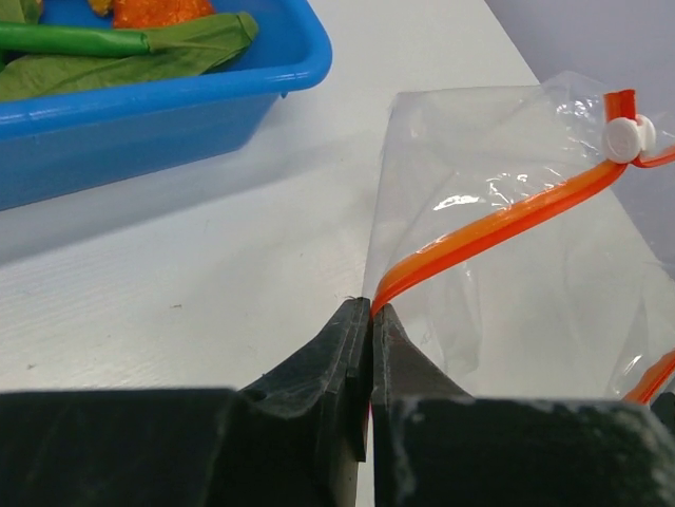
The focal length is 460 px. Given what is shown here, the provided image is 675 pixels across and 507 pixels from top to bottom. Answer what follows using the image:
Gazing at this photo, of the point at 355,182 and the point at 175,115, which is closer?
the point at 175,115

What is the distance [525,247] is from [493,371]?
0.174 m

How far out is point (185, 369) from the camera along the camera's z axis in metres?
0.331

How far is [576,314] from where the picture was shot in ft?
1.657

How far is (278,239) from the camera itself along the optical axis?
15.67 inches

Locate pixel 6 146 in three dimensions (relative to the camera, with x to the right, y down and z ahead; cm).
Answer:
(-16.9, -5.5, 25.4)

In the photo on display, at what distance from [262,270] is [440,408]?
0.355m

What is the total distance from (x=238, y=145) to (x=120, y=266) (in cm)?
13.8

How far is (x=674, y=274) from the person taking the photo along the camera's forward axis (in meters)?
0.616

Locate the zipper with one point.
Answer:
(503,217)

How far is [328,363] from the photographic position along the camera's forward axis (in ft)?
0.297

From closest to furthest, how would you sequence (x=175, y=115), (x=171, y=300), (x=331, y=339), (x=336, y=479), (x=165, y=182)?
(x=336, y=479) → (x=331, y=339) → (x=175, y=115) → (x=171, y=300) → (x=165, y=182)

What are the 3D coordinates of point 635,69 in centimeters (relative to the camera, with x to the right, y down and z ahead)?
(40.8, -25.3, 58.5)

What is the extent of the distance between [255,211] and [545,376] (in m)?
0.327

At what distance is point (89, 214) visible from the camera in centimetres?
35.0

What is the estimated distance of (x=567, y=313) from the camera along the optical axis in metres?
0.501

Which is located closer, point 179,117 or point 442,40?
point 179,117

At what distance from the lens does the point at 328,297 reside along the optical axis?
393mm
